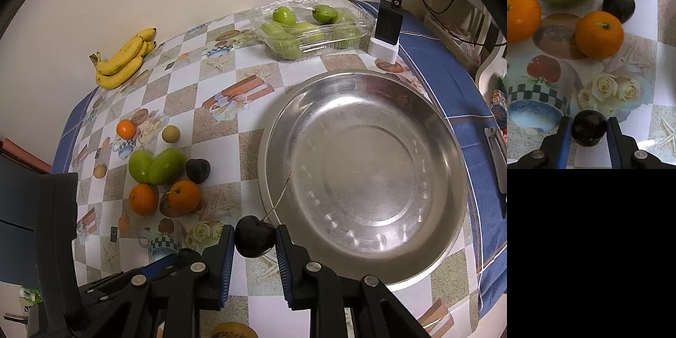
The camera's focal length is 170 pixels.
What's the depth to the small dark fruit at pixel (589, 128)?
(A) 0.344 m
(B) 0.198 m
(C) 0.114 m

C

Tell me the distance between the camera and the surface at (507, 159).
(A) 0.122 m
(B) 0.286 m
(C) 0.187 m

A

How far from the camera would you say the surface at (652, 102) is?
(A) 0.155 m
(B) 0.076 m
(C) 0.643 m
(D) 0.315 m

A

